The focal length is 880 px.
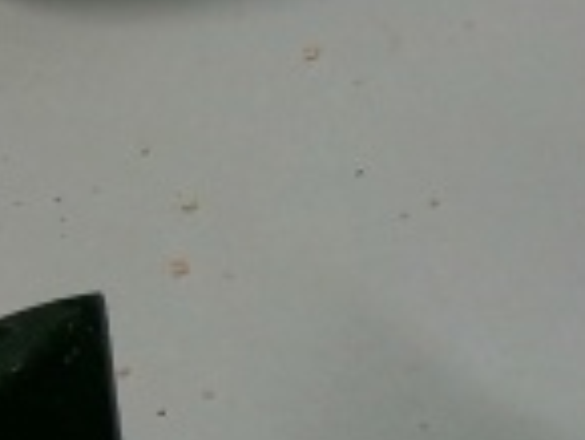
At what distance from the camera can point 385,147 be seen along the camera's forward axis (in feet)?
0.512

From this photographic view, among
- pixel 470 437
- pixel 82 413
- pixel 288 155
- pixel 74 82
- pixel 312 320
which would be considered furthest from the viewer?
pixel 74 82

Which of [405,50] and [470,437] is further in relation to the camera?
[405,50]

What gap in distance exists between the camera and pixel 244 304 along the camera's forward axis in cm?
14.6

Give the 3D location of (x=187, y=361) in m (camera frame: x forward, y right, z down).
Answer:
(0.143, -0.016, 0.022)

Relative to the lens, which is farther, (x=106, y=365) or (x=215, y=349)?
(x=215, y=349)

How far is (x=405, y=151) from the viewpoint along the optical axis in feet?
0.505

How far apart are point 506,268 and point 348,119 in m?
0.046

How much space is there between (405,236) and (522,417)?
0.124ft

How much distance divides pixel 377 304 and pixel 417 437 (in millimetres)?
24

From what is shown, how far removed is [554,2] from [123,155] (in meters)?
0.088

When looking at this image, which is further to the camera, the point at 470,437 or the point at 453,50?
the point at 453,50

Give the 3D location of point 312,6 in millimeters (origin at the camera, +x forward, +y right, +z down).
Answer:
(185, 5, -44)

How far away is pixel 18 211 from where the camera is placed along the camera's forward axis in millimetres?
177

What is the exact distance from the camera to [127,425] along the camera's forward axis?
14.0cm

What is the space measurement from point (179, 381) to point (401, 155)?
0.053 m

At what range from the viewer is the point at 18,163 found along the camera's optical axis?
0.609 ft

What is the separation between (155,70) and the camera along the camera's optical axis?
18.9 cm

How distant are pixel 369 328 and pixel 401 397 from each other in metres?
0.013

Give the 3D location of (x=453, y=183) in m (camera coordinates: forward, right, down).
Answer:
(0.146, 0.027, -0.006)

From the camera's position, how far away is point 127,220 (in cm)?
16.6

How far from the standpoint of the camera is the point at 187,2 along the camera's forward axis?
7.87 inches

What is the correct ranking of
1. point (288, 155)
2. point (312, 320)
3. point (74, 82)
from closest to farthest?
1. point (312, 320)
2. point (288, 155)
3. point (74, 82)
